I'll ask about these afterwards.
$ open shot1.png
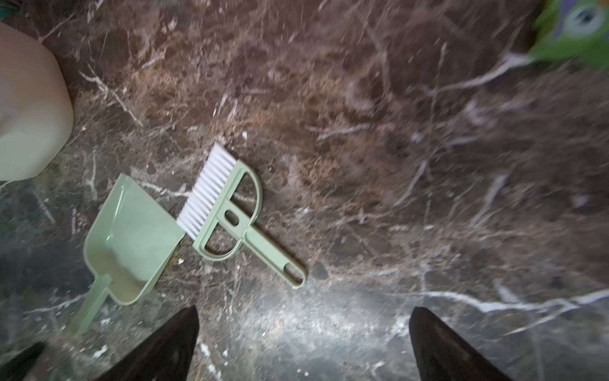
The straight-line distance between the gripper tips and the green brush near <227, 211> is 17.2 cm.
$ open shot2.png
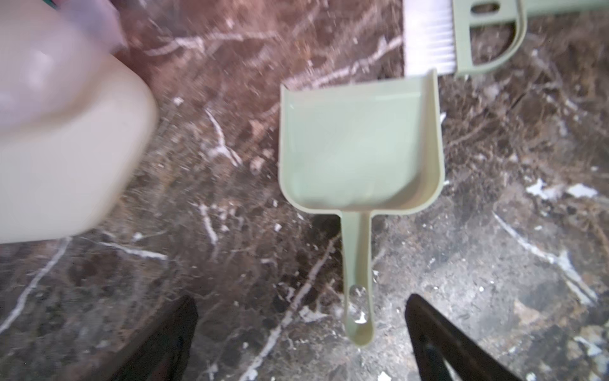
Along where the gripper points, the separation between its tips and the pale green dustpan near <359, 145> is 11.9 cm.
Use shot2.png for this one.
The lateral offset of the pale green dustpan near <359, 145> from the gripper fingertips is 5.5 cm right.
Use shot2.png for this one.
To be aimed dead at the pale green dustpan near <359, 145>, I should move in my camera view up.
